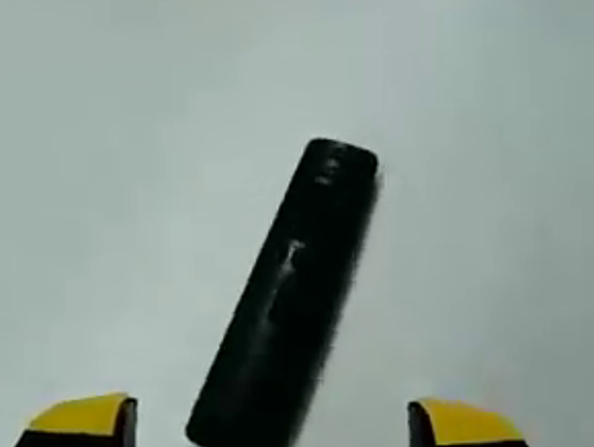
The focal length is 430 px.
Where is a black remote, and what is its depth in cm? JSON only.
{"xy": [259, 386], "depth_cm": 15.5}
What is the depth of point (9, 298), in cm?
18.7
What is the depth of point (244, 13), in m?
0.308
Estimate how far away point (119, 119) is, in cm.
25.1
